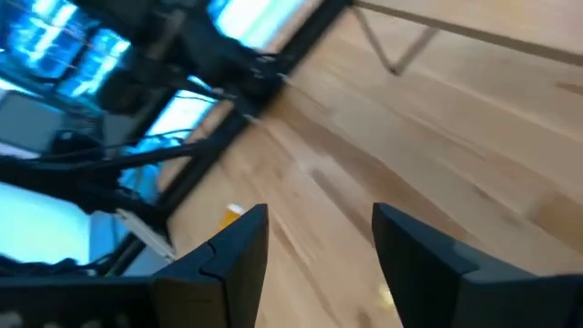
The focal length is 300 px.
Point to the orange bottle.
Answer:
(231, 212)

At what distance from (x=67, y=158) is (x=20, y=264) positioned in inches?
10.67

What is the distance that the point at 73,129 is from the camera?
81.21 inches

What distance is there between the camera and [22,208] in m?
2.513

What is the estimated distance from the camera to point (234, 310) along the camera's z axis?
65mm

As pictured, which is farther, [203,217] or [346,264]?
[203,217]

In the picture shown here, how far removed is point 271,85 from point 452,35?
330 millimetres

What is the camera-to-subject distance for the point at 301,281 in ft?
1.313

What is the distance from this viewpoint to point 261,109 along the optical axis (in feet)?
2.029

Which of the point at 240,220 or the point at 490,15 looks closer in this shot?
the point at 240,220

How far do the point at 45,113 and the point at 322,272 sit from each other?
2.667 meters

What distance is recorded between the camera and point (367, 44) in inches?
20.20

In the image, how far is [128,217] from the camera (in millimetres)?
595

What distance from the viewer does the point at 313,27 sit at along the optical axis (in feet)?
2.021

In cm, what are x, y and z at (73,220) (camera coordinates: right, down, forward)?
(-217.6, 54.5, 282.9)

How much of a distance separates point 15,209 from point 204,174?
285.4 centimetres

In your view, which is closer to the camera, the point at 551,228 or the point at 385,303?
the point at 551,228

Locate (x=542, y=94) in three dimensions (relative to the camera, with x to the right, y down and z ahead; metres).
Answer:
(0.269, -0.076, 0.320)
